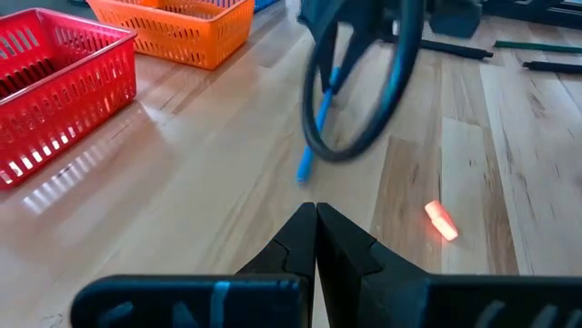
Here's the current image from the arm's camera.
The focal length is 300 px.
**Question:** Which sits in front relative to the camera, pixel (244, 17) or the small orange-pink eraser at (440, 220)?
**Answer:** the small orange-pink eraser at (440, 220)

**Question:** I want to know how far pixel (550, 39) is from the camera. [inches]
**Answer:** 16.9 inches

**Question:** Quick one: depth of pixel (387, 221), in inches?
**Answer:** 7.5 inches

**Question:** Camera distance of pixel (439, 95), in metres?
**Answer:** 0.302 metres

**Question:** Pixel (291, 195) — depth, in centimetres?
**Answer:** 20.1 centimetres

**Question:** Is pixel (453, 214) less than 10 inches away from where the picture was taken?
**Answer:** yes

